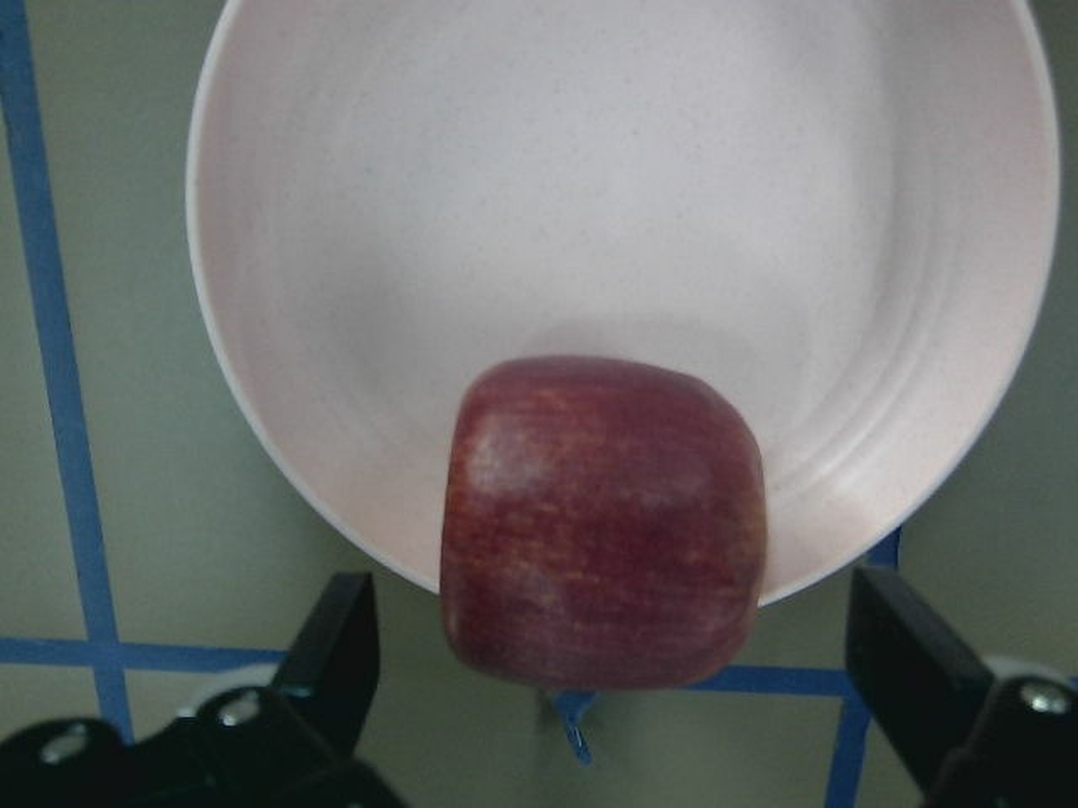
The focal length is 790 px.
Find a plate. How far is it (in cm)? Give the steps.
Pixel: (787, 202)
Opposite edges: (201, 301), (1040, 301)
Apparent size = 1040 - 201 = 839 px
True size ≈ 19.3 cm
Depth = focal length × true size / apparent size = 790 × 19.3 / 839 = 18.2 cm
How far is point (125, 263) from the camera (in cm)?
21.0
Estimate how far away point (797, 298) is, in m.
0.205
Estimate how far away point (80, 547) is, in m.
0.236
